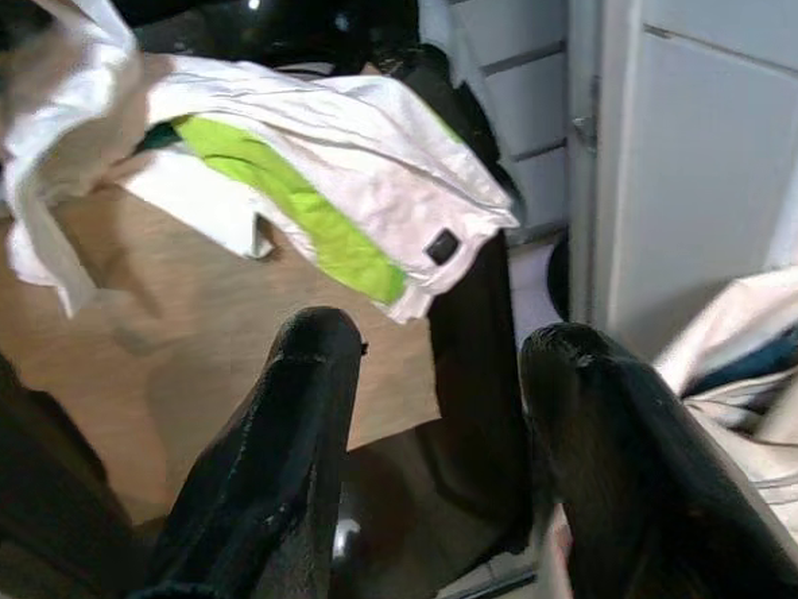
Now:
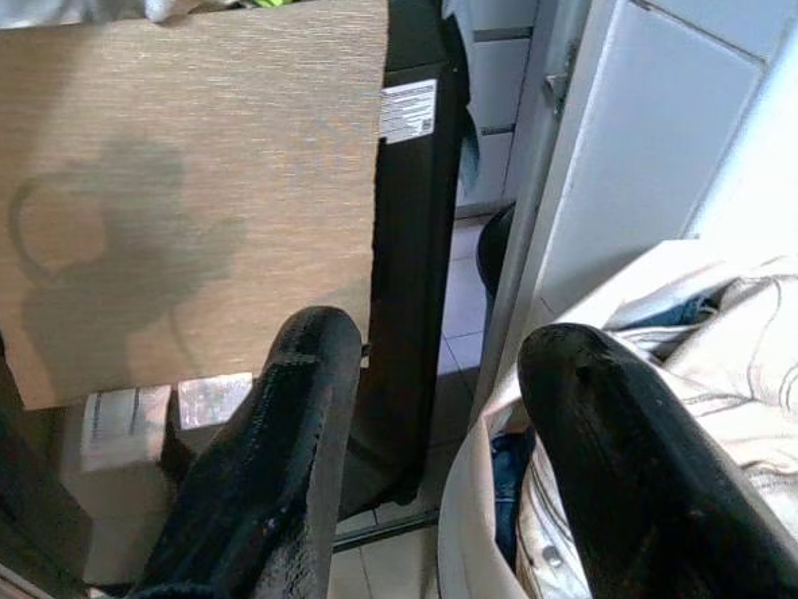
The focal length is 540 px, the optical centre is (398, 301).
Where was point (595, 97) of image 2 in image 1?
[630, 131]
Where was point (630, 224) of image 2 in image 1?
[696, 257]
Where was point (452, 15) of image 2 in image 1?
[464, 82]
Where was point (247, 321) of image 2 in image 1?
hidden
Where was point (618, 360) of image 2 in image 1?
on the gripper
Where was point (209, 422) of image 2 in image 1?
hidden
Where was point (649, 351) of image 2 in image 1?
[740, 406]
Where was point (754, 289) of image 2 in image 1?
out of view
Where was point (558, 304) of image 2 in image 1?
[637, 342]
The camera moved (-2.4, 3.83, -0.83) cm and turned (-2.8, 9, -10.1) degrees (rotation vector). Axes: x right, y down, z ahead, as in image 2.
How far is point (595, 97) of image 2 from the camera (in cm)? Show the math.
In image 1: (630, 131)
Lens distortion: small
Corrected for the turn = (630, 131) rotated by (2.8, -9, 10.1) degrees = (565, 147)
Shift in y = 147 - 97 = 50 px
Pixels from centre = 147 - 301 = -154 px
Depth = (focal length * move down - pixels from centre * move ahead) / shift = (540 * 3.83 - (-154) * (-0.83)) / 50 = (2068.2 - 127.82) / 50 = 1940.38 / 50 = 38.8 cm
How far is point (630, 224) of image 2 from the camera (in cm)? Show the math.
In image 1: (696, 257)
Lens distortion: small
Corrected for the turn = (696, 257) rotated by (2.8, -9, 10.1) degrees = (599, 277)
Shift in y = 277 - 224 = 53 px
Pixels from centre = 277 - 301 = -24 px
Depth = (focal length * move down - pixels from centre * move ahead) / shift = (540 * 3.83 - (-24) * (-0.83)) / 53 = (2068.2 - 19.92) / 53 = 2048.28 / 53 = 38.6 cm
